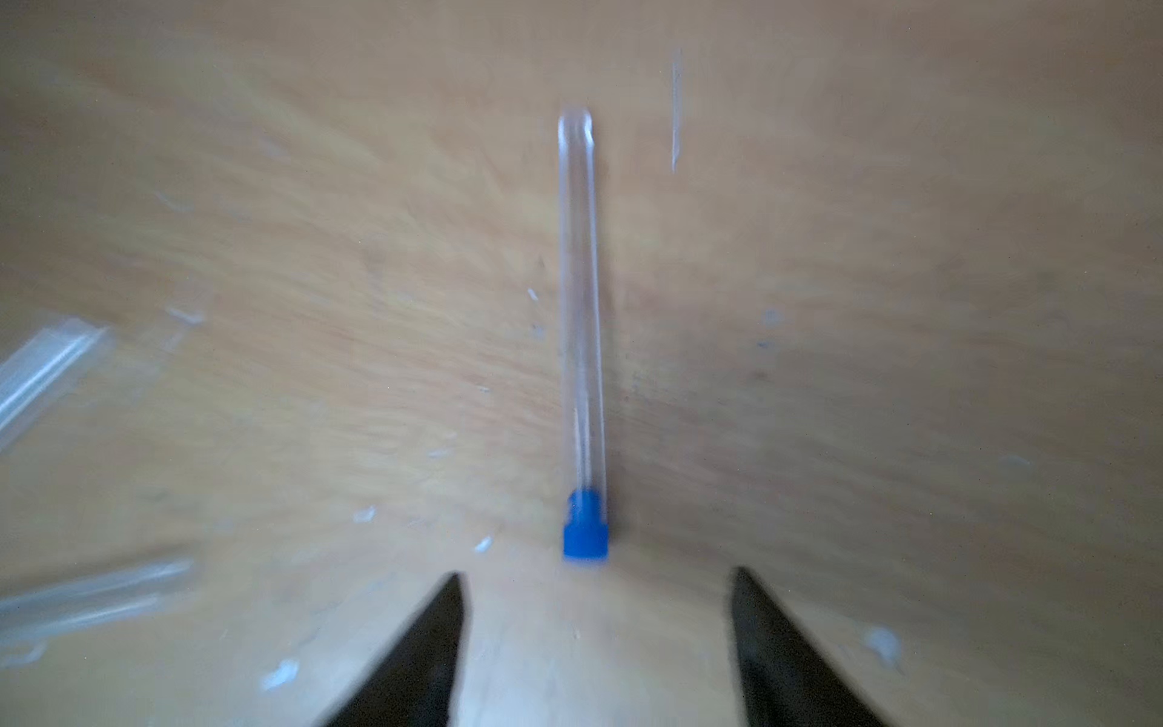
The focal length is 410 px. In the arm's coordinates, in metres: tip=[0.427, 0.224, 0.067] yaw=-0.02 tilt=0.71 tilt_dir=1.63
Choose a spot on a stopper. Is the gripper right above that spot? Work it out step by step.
Stopper: pixel (585, 526)
Spot straight below the gripper: (600, 555)
Offset right in the picture ≈ -0.005 m
Offset up in the picture ≈ 0.009 m
Picture right, in the arm's axes = (cos(yaw), sin(yaw)) = (cos(-0.02), sin(-0.02)) = (1.000, -0.020)
Picture up, in the arm's axes = (-sin(yaw), cos(yaw)) = (0.020, 1.000)
Move = offset right × picture right + offset up × picture up = -0.005 × (1.000, -0.020) + 0.009 × (0.020, 1.000) = (-0.005, 0.009) m
Goal = tip + move = (0.427, 0.224) + (-0.005, 0.009) = (0.422, 0.233) m
Length of the move = √((-0.005)² + 0.009²) = 0.010 m
Lined up (within 0.02 m)? 0.010 < 0.02, so yes
